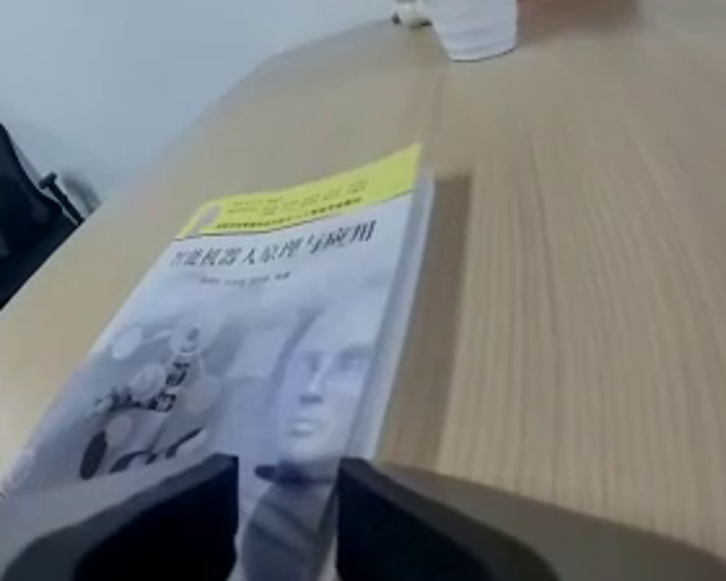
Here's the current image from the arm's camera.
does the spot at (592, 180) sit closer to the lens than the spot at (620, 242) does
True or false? False.
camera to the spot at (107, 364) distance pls 192 mm.
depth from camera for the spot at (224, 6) 754 mm.
